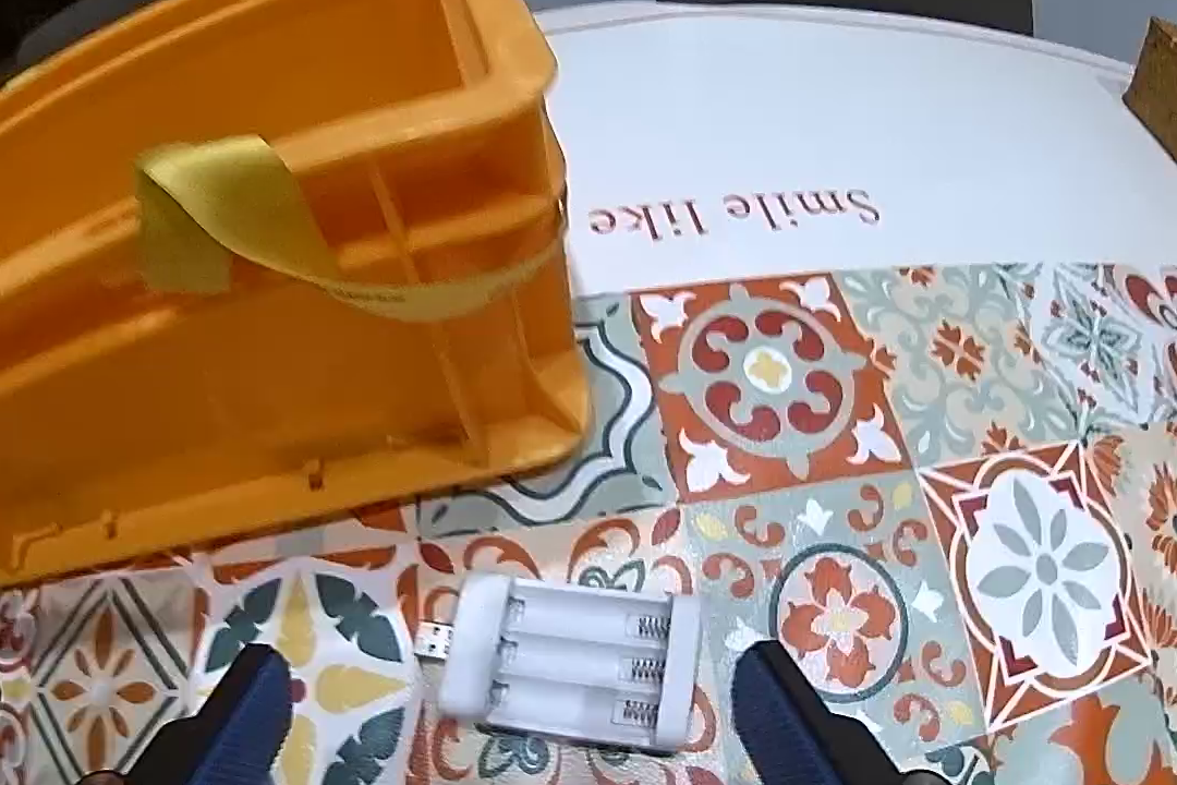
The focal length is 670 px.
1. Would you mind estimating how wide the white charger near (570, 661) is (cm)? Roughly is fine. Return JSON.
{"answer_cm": 5}
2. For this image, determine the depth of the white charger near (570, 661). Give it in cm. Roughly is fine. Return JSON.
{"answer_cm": 20}
